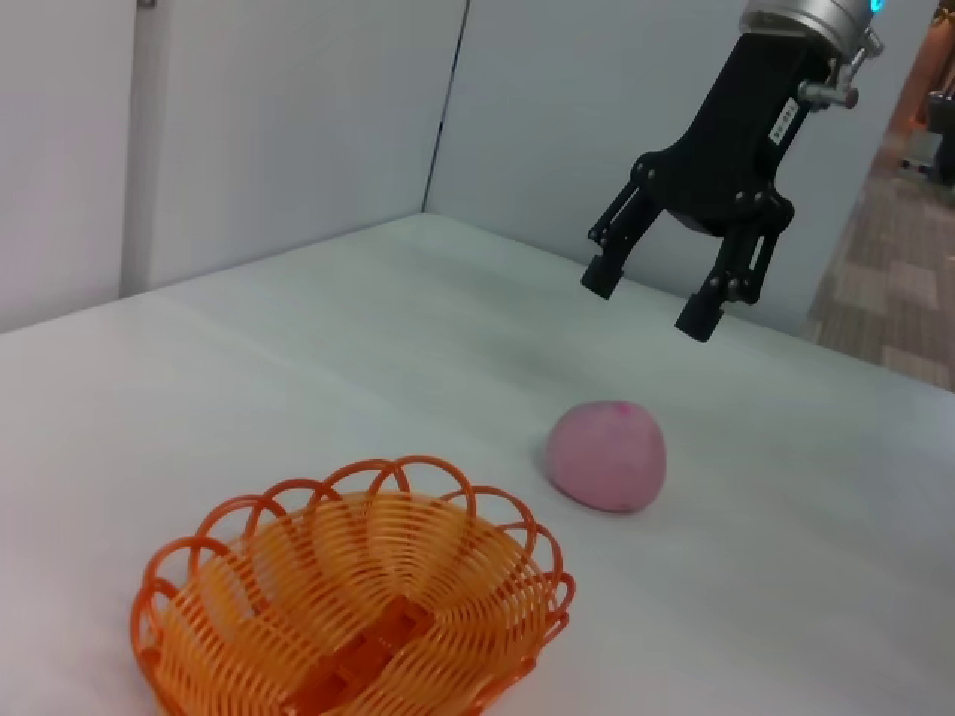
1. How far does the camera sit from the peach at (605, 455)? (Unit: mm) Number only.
462
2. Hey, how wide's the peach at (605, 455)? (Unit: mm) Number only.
65
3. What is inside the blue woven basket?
The basket is orange, and it's empty.
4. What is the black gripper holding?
The gripper isn't holding anything; its fingers are open and empty.
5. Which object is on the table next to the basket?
A pink, rounded object that looks like a peach is on the table next to the basket.
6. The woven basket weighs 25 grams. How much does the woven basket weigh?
25 grams
